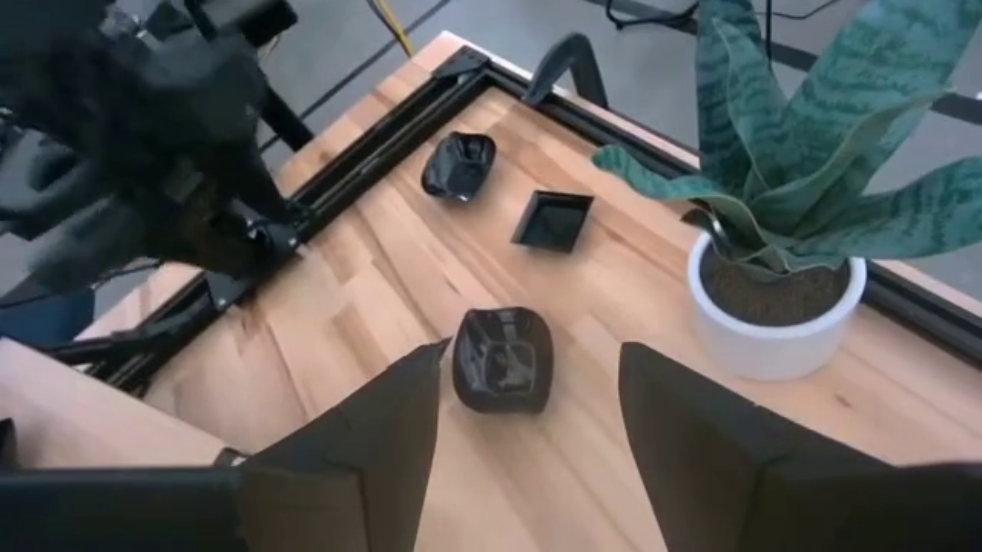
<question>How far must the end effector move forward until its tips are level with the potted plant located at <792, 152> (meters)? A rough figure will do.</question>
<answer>0.16 m</answer>
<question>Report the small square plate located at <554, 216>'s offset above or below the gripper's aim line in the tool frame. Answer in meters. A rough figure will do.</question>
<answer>0.05 m down</answer>
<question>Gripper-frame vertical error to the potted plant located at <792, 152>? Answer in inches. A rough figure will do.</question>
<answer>1 in up</answer>
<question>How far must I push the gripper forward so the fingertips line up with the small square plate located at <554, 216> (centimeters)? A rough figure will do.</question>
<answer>36 cm</answer>
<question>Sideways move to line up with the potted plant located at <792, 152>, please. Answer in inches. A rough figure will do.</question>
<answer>6 in right</answer>
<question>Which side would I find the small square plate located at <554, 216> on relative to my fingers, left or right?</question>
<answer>right</answer>
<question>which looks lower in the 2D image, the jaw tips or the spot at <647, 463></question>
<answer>the spot at <647, 463></answer>
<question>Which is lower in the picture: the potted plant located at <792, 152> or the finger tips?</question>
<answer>the finger tips</answer>
